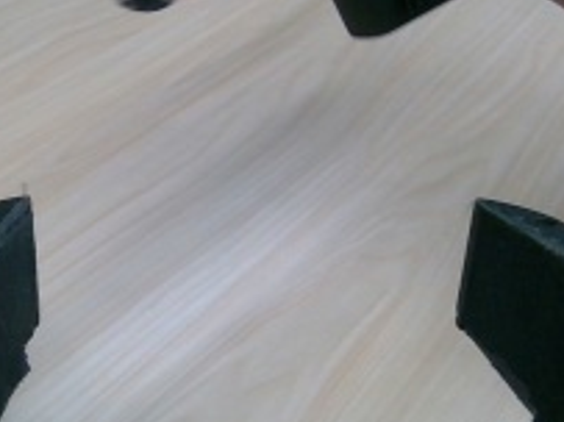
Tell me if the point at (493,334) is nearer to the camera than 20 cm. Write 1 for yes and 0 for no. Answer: 1
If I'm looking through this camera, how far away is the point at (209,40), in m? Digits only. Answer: 0.440
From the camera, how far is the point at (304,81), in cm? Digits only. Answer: 42.5
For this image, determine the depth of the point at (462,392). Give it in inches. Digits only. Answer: 11.9
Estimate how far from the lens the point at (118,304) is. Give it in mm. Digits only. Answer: 298
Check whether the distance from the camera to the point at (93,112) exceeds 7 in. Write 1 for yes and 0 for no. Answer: 1
